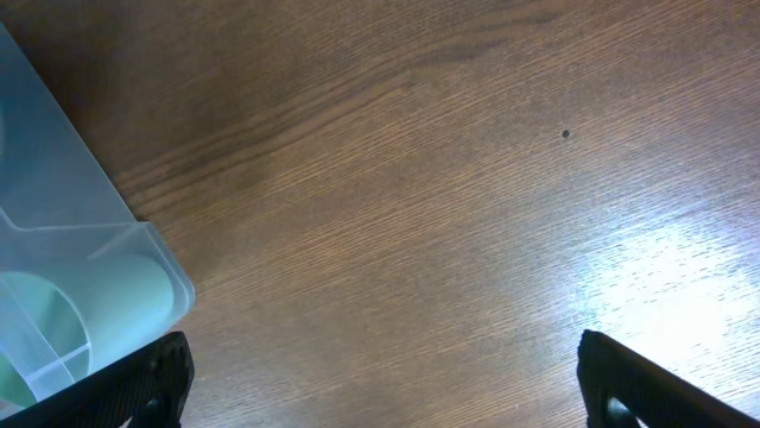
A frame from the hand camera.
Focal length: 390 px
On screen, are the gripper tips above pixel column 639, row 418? yes
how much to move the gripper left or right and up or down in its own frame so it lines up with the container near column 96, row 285 162 millimeters left and 58 millimeters down
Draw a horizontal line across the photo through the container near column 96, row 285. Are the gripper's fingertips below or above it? below
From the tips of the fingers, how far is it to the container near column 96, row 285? 204 millimeters
